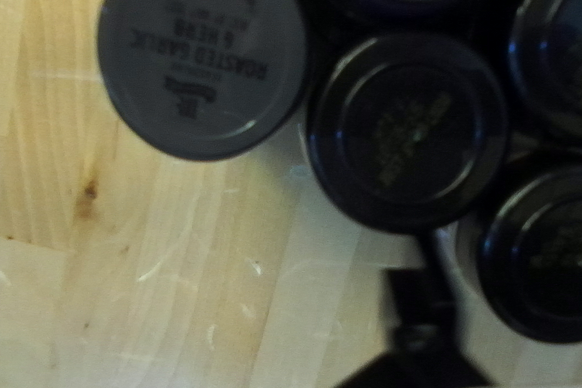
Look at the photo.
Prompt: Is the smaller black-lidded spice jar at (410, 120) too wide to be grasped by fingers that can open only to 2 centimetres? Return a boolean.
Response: True

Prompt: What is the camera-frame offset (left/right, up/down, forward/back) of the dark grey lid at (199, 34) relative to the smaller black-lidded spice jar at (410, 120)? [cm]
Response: Left: 4.2 centimetres, up: 1.4 centimetres and back: 1.1 centimetres

